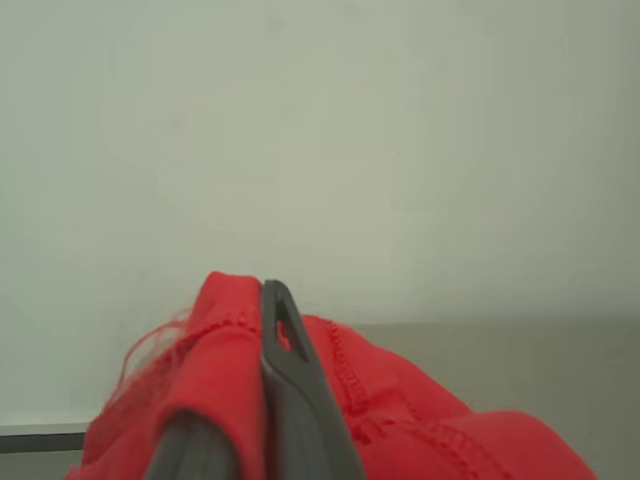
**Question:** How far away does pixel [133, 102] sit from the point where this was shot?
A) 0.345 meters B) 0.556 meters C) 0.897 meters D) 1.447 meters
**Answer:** B) 0.556 meters

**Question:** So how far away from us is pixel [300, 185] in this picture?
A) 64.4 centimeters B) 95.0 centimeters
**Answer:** A) 64.4 centimeters

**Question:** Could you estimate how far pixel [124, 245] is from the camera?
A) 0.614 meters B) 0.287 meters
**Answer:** A) 0.614 meters

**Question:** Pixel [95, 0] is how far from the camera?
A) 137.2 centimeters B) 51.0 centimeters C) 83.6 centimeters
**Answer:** B) 51.0 centimeters

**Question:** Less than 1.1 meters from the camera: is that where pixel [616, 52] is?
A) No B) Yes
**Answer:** B) Yes

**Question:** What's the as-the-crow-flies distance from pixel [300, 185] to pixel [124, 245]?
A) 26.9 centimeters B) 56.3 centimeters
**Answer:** A) 26.9 centimeters

